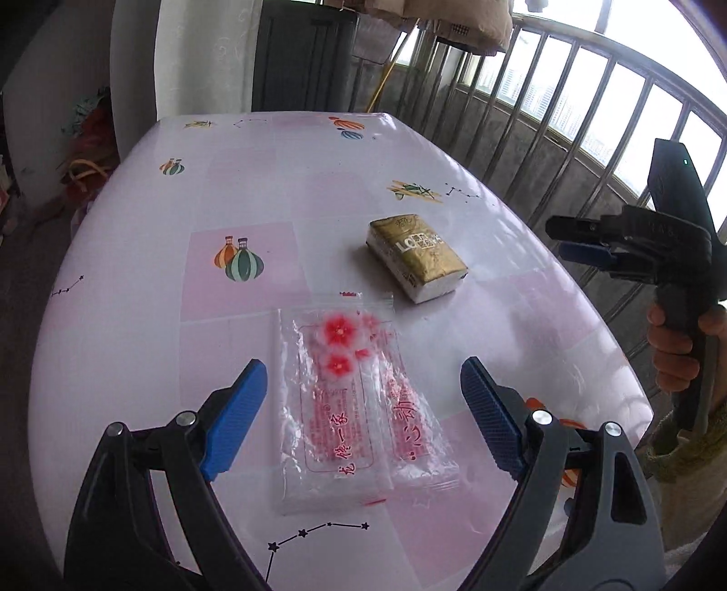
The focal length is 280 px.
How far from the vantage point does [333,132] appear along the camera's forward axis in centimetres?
43.9

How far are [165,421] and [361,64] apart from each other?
66.62 inches

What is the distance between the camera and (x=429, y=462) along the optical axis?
139mm

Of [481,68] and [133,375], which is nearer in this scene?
[133,375]

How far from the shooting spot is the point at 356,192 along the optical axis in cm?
31.0

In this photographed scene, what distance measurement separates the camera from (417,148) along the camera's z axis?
46.2cm

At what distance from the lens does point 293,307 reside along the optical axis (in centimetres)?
19.1

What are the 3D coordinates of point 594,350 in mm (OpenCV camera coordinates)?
(249, 66, 223)

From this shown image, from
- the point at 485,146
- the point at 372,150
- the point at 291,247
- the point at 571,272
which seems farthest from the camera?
the point at 485,146

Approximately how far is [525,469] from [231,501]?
5.33 inches

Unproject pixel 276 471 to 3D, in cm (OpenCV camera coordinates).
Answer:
(-4.6, 9.5, 11.9)

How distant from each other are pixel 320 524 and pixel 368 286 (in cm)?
17.0

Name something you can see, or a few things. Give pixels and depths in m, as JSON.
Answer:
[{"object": "pink patterned table", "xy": [136, 237], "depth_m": 0.196}, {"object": "metal railing", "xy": [558, 91], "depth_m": 0.607}, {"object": "gold tissue pack", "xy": [416, 257], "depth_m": 0.204}, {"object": "dark cabinet", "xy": [305, 59], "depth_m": 0.671}]

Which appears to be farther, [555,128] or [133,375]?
[555,128]

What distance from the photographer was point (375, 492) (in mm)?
123

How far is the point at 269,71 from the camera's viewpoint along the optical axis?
26.13 inches

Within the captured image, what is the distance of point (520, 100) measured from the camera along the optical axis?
2.547 ft

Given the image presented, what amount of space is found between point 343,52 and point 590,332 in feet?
3.345
